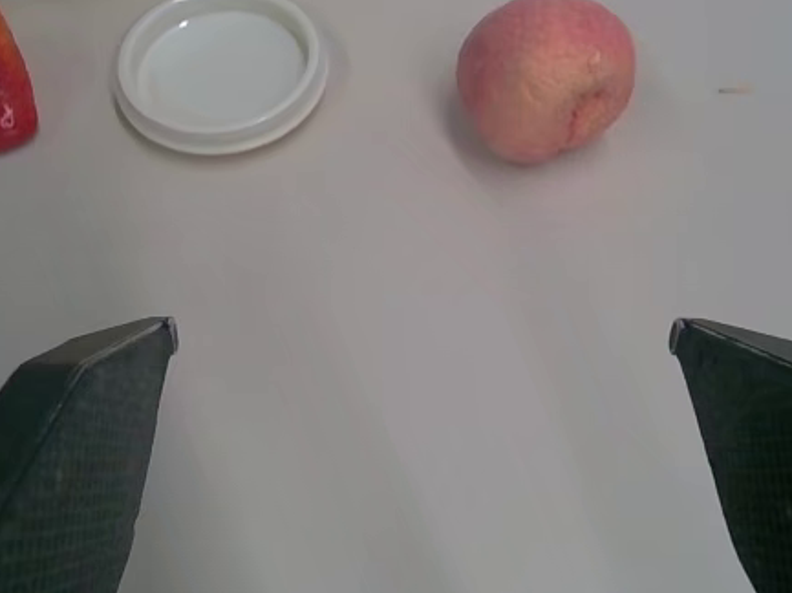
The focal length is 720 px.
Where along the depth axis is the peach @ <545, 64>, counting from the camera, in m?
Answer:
Depth: 0.237 metres.
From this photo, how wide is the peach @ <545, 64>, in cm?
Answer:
My estimate is 6.0 centimetres.
